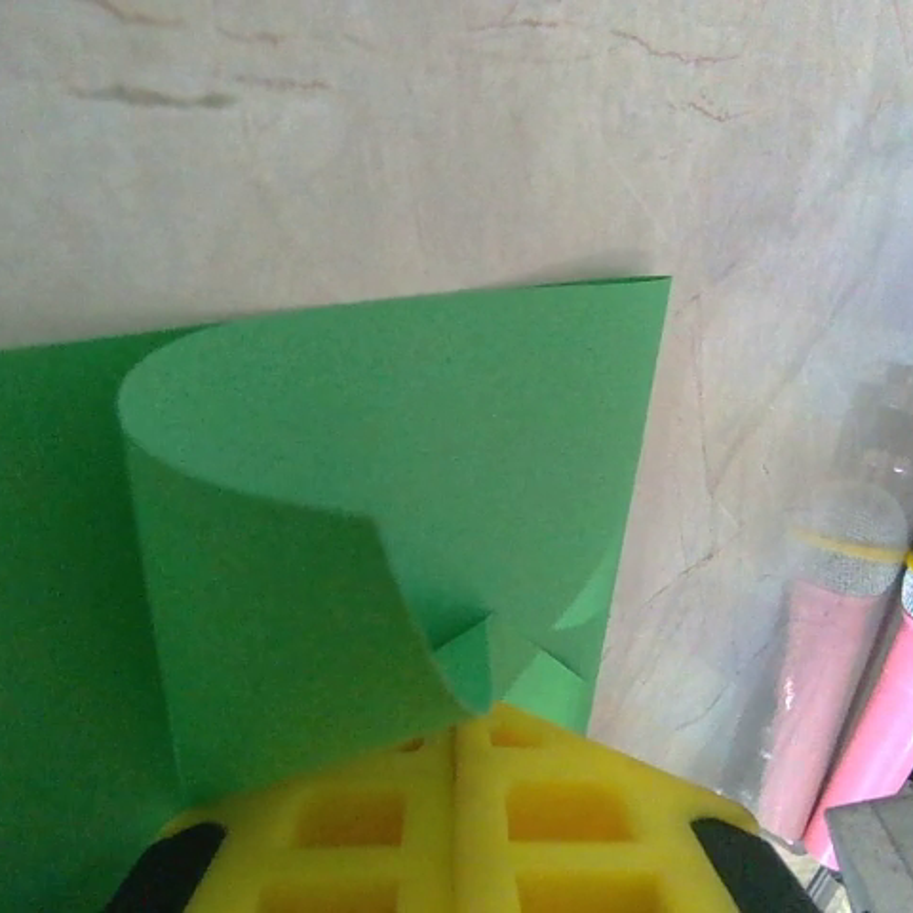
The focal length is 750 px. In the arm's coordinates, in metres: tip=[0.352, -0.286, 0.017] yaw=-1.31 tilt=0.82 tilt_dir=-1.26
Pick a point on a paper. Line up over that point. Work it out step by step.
Paper: pixel (400, 478)
Where the gripper would land: (440, 734)
Error right in the image: about -0.007 m
Error up in the image: about 0.038 m
Image right, in the arm's axes = (cos(yaw), sin(yaw)) = (cos(-1.31), sin(-1.31)) = (0.258, -0.966)
Image up, in the arm's axes = (-sin(yaw), cos(yaw)) = (0.966, 0.258)
Move = error right * image right + error up * image up = -0.007 * (0.258, -0.966) + 0.038 * (0.966, 0.258) = (0.035, 0.017) m
Goal = tip + move = (0.352, -0.286) + (0.035, 0.017) = (0.387, -0.269) m
Length of the move = sqrt(0.035^2 + 0.017^2) = 0.039 m
Lined up before the move (within 0.02 m)? 0.039 >= 0.02, so no
